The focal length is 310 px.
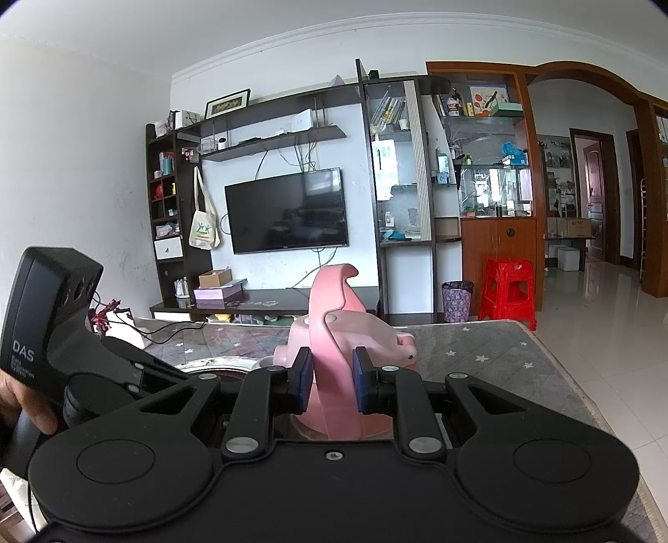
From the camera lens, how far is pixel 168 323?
30.59 inches

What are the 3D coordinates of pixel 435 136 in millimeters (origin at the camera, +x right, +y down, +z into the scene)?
(783, -1126, 2211)

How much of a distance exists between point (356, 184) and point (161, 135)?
75.06 inches

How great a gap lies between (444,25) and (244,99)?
1953 millimetres

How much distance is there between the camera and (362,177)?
2.471 m

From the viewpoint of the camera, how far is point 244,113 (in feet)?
7.457

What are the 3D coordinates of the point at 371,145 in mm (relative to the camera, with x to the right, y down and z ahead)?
(239, -917, 2022)

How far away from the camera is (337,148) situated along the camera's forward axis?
8.088 feet

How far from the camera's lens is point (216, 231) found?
9.057 feet

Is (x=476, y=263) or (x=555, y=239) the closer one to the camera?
(x=476, y=263)

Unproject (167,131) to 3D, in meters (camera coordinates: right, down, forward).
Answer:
(-1.596, -1.384, 2.399)

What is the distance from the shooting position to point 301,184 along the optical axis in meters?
2.540

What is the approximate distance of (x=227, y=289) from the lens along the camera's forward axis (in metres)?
2.634

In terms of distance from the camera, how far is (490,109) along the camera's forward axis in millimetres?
2338

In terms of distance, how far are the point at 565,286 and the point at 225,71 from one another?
452.8 cm

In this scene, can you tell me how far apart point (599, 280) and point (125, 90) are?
19.369 ft

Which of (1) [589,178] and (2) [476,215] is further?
(1) [589,178]

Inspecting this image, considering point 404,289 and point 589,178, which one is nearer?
point 404,289

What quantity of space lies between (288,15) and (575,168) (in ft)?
14.108

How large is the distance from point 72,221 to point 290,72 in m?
2.228

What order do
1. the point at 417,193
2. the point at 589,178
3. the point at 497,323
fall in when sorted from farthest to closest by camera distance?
the point at 589,178 > the point at 417,193 > the point at 497,323

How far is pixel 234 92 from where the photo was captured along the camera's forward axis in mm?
2467

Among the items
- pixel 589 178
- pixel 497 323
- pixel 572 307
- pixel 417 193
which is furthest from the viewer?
pixel 589 178
